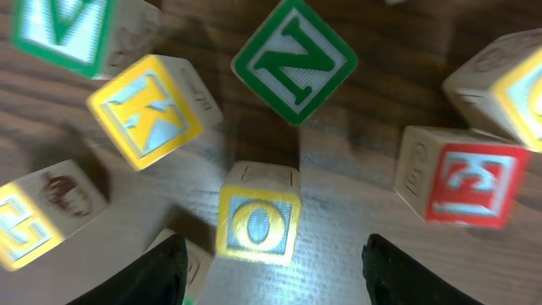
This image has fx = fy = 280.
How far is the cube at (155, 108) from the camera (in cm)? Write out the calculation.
Physical size ≈ 3.0 cm
Endpoints: (128, 68), (180, 146)
Size in pixels = sqrt((180 - 128)^2 + (146 - 68)^2) = 94 px
Distance from the camera = focal length * physical size / size in pixels = 280 * 3.0 / 94 = 8.9 cm
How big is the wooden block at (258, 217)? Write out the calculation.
Physical size ≈ 4.0 cm
Endpoints: (253, 261), (265, 163)
Size in pixels = sqrt((265 - 253)^2 + (261 - 163)^2) = 99 px
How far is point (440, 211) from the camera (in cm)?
9.7
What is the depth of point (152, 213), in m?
0.138
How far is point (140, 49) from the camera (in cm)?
10.7
